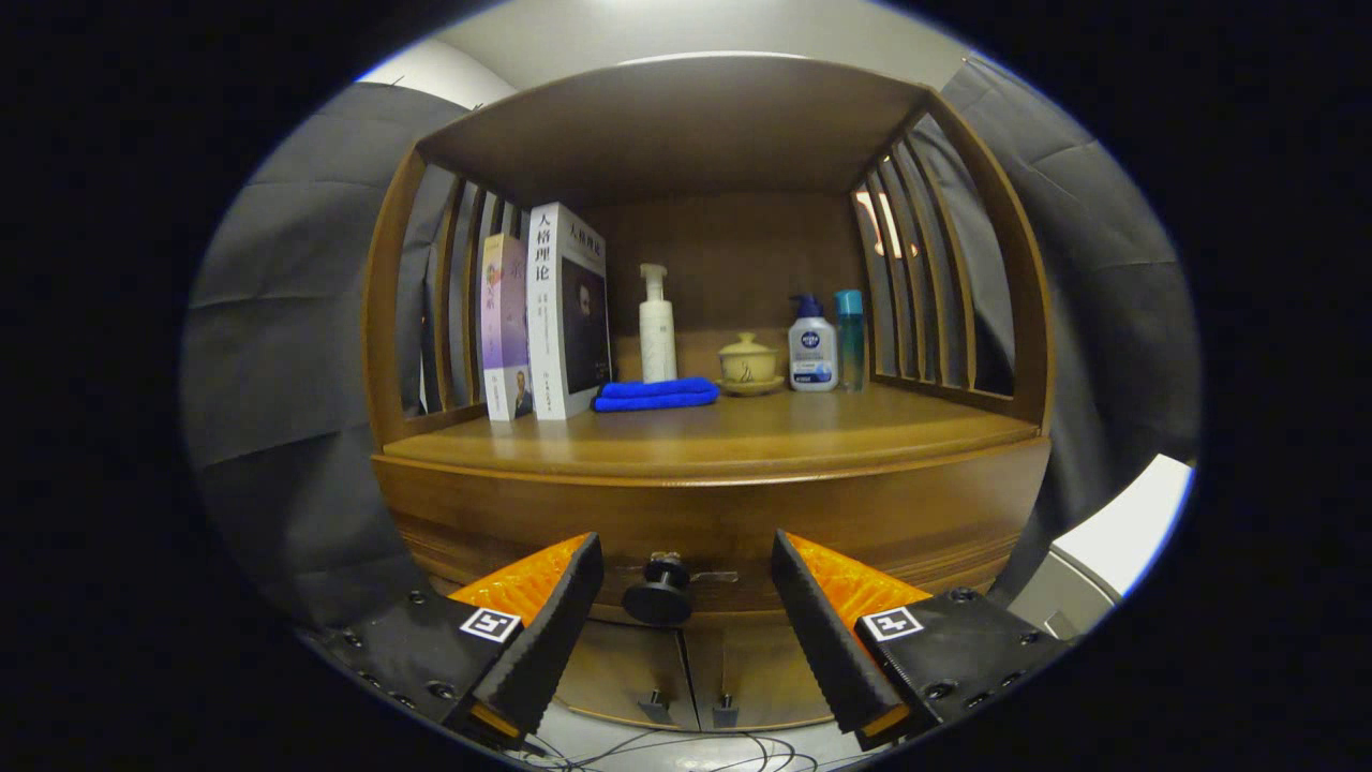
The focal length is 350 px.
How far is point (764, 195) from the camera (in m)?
0.485
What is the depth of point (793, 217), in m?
0.486
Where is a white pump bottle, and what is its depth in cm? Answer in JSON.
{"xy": [655, 309], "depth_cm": 42.9}
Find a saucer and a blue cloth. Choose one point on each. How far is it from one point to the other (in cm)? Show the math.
Saucer: at (745, 389), depth: about 42.0 cm
Blue cloth: at (683, 392), depth: about 38.3 cm
Gap in the image plane: about 7.4 cm
Depth gap = 42.0 - 38.3 = 3.7 cm
Distance = sqrt(gap in the image plane^2 + depth gap^2) = sqrt(7.4^2 + 3.7^2) = 8.3 cm
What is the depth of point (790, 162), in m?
0.373
